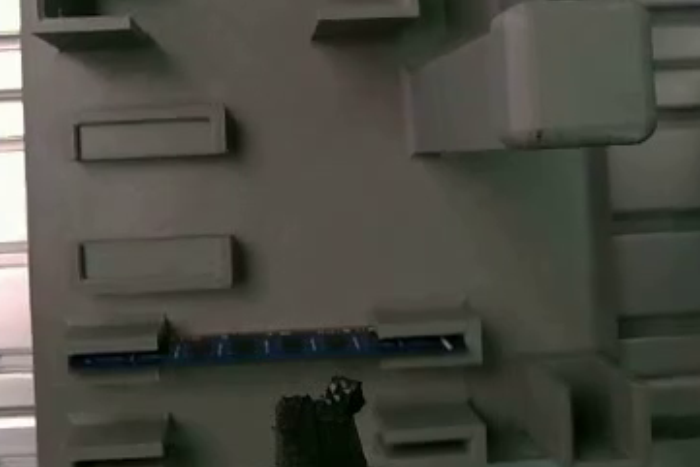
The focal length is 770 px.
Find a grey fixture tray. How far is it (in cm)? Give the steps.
Pixel: (328, 119)
Edge pixels: (30, 204), (603, 185)
Size in pixels = sqrt((603 - 30)^2 + (204 - 185)^2) = 573 px
Actual size ≈ 21.5 cm
Distance from the camera = focal length * actual size / size in pixels = 770 * 21.5 / 573 = 28.9 cm
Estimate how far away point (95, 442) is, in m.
0.261
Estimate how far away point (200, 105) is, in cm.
28.4
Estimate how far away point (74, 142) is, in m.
0.272
